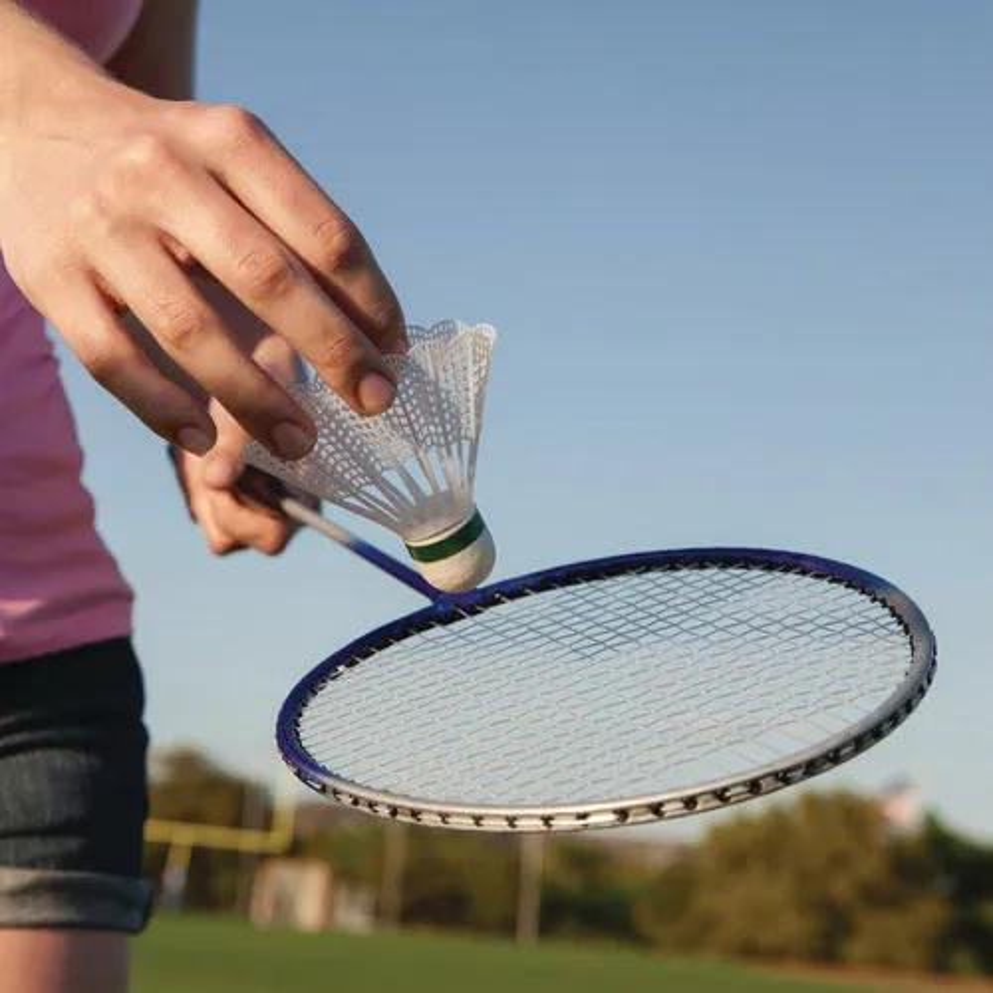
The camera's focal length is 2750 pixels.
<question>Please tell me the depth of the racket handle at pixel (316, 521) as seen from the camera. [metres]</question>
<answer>1.045</answer>
